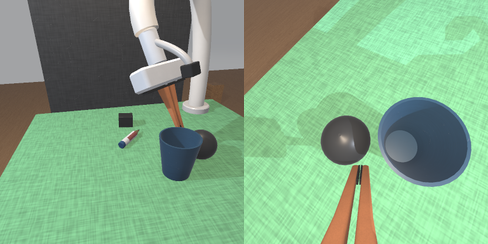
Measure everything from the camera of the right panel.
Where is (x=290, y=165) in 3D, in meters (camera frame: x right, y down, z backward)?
(-0.123, 0.071, -0.181)

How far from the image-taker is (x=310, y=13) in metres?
1.784

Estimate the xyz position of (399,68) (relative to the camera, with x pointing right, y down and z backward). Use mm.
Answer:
(68, -108, -225)

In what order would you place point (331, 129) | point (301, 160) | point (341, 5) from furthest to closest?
point (341, 5) > point (301, 160) > point (331, 129)

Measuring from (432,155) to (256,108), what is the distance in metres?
0.315

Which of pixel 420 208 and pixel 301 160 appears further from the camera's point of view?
pixel 301 160

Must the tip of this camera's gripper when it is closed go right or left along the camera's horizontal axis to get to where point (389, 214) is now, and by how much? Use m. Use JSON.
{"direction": "right", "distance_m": 0.037}

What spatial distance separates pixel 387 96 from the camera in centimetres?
20.8

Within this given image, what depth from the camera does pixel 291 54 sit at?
0.840 ft

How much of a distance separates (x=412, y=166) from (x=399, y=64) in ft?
0.645

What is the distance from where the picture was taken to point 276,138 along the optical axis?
19.7 centimetres

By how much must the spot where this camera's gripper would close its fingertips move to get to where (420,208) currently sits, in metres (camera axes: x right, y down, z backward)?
(0.081, 0.067, -0.027)

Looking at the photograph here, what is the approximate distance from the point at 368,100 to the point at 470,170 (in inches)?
7.52

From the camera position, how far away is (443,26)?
9.95 inches

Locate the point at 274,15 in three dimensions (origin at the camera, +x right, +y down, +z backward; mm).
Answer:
(-1506, -1742, -1825)

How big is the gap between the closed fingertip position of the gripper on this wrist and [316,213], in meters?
0.108

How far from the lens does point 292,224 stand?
156 millimetres

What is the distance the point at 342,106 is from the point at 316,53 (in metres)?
0.153

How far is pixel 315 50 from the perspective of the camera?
0.256 meters

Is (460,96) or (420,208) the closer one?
(420,208)

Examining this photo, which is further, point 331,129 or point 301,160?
point 301,160

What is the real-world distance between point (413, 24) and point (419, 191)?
346 millimetres

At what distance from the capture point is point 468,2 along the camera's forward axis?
271mm

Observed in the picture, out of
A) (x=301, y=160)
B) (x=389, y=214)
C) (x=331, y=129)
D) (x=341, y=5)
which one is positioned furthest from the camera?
(x=341, y=5)

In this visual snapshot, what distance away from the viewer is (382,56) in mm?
237

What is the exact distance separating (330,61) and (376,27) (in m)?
0.142

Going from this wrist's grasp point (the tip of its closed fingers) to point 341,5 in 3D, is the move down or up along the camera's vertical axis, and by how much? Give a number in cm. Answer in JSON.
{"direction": "up", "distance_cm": 36.6}
